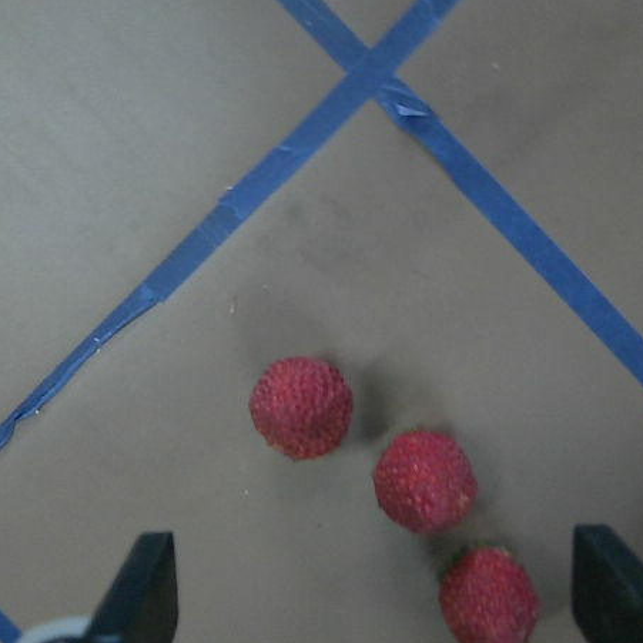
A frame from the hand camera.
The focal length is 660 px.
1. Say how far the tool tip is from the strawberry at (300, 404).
4.7 centimetres
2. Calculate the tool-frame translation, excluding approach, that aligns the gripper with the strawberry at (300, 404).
1.8 centimetres left / 2.6 centimetres up
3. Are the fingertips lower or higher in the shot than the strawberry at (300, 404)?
lower
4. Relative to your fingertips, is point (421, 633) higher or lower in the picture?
lower
